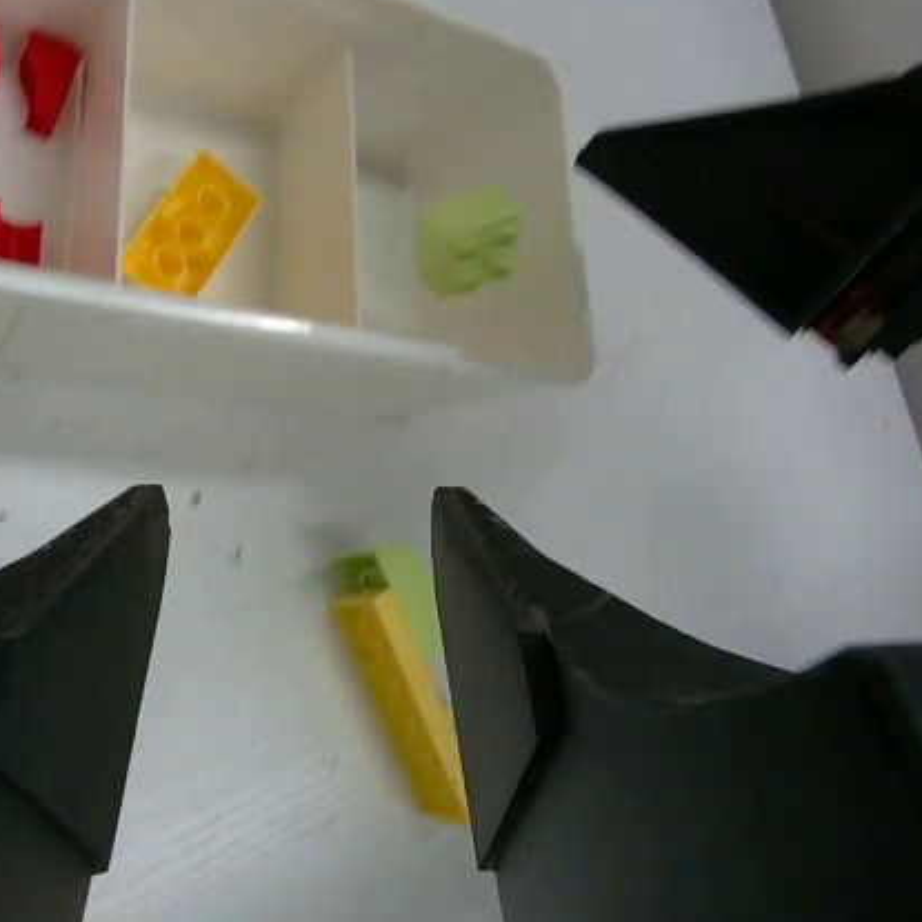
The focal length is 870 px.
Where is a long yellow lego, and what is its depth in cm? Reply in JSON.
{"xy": [401, 685], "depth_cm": 33.0}
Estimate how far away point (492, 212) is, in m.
0.361
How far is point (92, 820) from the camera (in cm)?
10.6
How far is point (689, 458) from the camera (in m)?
0.487
